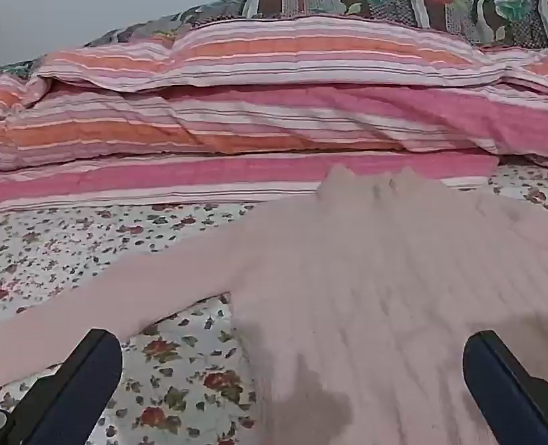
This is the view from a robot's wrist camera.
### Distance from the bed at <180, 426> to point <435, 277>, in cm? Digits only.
28.4

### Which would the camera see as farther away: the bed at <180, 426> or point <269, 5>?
point <269, 5>

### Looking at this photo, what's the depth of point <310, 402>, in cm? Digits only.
29.9

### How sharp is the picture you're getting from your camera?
It's a little soft and grainy, but the fabrics and their patterns are still clear.

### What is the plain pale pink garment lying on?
A floral-patterned fabric

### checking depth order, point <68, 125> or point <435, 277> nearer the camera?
point <435, 277>

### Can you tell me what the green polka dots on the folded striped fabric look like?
It has no polka dots, only stripes.

